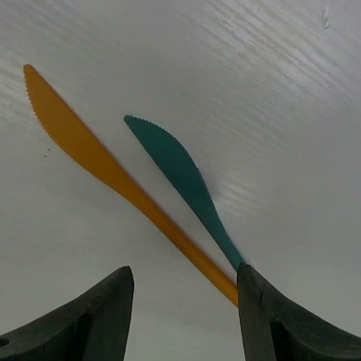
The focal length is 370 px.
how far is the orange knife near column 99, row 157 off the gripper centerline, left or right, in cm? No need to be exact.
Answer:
4 cm to the left
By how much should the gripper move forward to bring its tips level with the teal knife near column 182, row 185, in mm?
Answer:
41 mm
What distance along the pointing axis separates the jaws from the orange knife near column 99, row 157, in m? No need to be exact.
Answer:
0.04 m
